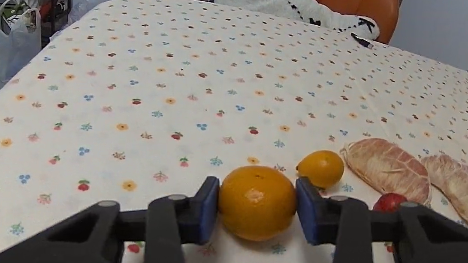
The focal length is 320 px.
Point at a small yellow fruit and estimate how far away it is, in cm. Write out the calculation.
Location: (323, 167)
Opposite edges: (306, 156), (340, 179)
Size in pixels = √((340 - 306)² + (179 - 156)²) = 41 px
Physical size ≈ 2.6 cm
Distance = focal length × physical size / size in pixels = 320 × 2.6 / 41 = 20.3 cm
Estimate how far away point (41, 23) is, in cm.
132.2
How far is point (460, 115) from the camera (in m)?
0.364
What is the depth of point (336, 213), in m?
0.106
